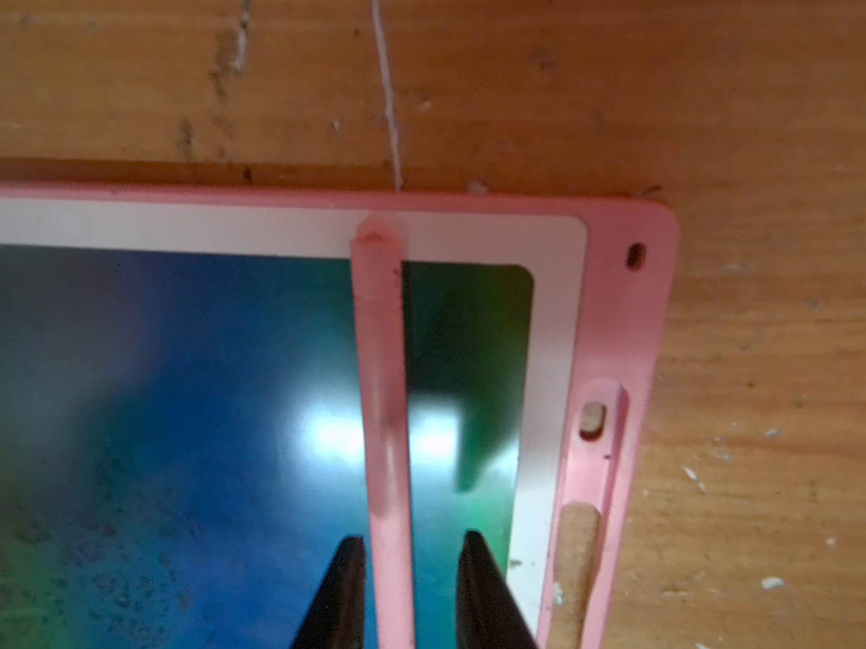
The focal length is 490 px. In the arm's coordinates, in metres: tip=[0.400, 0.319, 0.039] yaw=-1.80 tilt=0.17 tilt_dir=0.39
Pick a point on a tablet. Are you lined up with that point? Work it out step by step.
Tablet: at (48, 452)
Where the gripper would land: (427, 495)
Gap right in the picture ~ -0.091 m
Gap up in the picture ~ 0.004 m
Picture right, in the arm's axes = (cos(yaw), sin(yaw)) = (cos(-1.80), sin(-1.80)) = (-0.227, -0.974)
Picture up, in the arm's axes = (-sin(yaw), cos(yaw)) = (0.974, -0.227)
Move = gap right * picture right + gap up * picture up = -0.091 * (-0.227, -0.974) + 0.004 * (0.974, -0.227) = (0.025, 0.088) m
New position = tip + move = (0.400, 0.319) + (0.025, 0.088) = (0.425, 0.407) m
Distance to move = sqrt(0.025**2 + 0.088**2) = 0.091 m
Lined up (within 0.02 m)? 0.091 >= 0.02, so no
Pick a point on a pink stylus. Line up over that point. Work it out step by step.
Pink stylus: at (377, 250)
Where the gripper would land: (427, 495)
Gap right in the picture ~ -0.010 m
Gap up in the picture ~ 0.054 m
Picture right, in the arm's axes = (cos(yaw), sin(yaw)) = (cos(-1.80), sin(-1.80)) = (-0.227, -0.974)
Picture up, in the arm's axes = (-sin(yaw), cos(yaw)) = (0.974, -0.227)
Move = gap right * picture right + gap up * picture up = -0.010 * (-0.227, -0.974) + 0.054 * (0.974, -0.227) = (0.055, -0.003) m
New position = tip + move = (0.400, 0.319) + (0.055, -0.003) = (0.455, 0.316) m
Distance to move = sqrt(0.055**2 + (-0.003)**2) = 0.055 m
Lined up before moving (within 0.02 m)? 0.055 >= 0.02, so no
